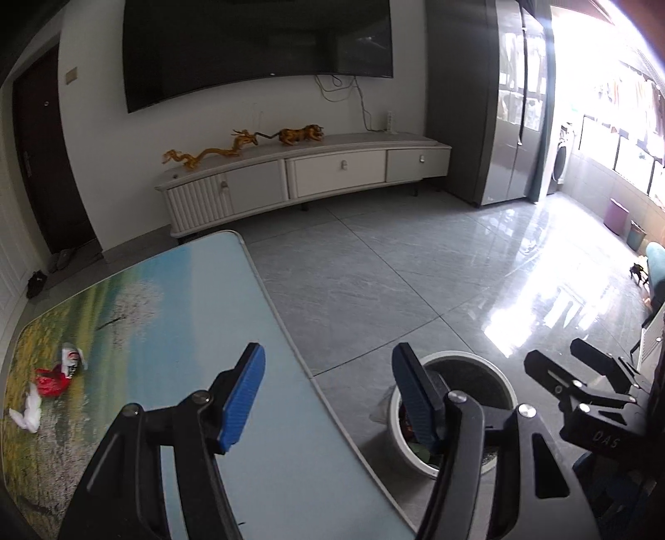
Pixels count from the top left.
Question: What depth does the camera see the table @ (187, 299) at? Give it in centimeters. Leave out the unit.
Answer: 28.7

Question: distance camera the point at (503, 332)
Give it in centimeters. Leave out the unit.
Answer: 78.3

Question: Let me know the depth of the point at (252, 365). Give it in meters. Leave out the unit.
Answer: 0.098

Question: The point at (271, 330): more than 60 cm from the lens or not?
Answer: No.

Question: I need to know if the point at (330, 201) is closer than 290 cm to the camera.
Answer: Yes.

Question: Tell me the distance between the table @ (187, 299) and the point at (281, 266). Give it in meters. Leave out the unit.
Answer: 0.809

